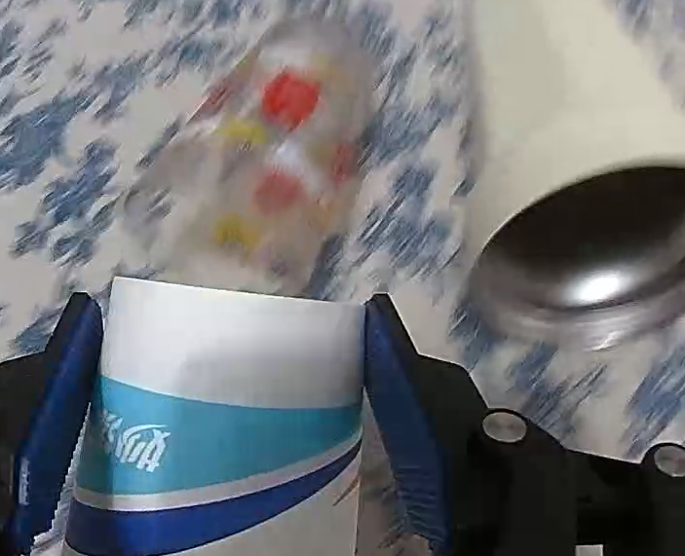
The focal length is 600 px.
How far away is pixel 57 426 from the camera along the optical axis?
8.3 centimetres

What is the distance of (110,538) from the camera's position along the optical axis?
0.304ft

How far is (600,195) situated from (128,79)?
23.5 cm

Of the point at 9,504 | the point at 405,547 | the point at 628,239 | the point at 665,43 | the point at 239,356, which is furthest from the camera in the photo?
the point at 665,43

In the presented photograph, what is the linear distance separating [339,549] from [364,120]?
0.17 meters

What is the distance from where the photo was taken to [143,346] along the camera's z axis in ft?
0.32

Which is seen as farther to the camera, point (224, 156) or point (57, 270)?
point (57, 270)

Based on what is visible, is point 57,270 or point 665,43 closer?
point 57,270

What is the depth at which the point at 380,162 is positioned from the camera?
9.82 inches

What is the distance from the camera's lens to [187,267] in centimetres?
22.7

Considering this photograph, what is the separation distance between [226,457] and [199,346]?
1.9 centimetres

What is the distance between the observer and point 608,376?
0.647 feet

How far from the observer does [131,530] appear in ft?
0.30

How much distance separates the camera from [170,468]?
0.09m

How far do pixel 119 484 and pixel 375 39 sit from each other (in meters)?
0.26

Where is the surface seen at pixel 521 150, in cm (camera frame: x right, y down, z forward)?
(4.9, -3.2, 15.5)

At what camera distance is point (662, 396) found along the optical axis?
19.2 cm

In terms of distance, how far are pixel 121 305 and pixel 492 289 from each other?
0.12m

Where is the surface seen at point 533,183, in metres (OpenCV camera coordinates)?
(0.049, -0.022, 0.145)

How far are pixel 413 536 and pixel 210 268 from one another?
0.12 m

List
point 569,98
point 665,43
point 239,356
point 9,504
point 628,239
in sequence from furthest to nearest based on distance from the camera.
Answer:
point 665,43
point 628,239
point 569,98
point 239,356
point 9,504

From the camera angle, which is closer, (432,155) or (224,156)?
(224,156)

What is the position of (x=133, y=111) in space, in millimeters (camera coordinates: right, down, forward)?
(-102, -81, 273)
